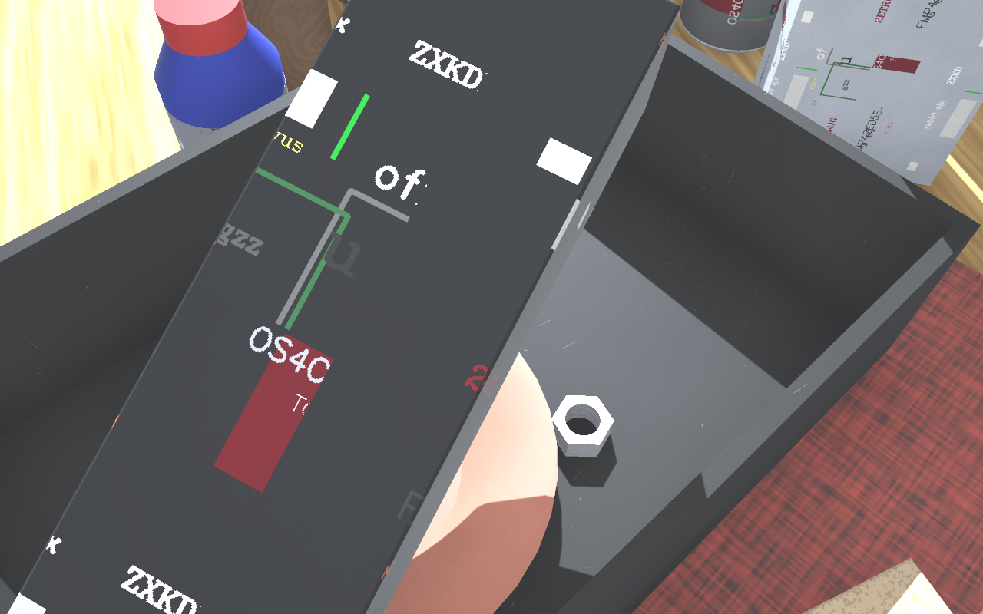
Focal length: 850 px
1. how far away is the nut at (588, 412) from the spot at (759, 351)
76 mm
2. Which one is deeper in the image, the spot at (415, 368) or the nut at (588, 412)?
the nut at (588, 412)
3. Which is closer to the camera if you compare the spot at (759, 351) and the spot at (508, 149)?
the spot at (508, 149)
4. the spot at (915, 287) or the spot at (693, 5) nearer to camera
the spot at (915, 287)
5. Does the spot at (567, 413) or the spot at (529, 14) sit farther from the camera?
the spot at (567, 413)
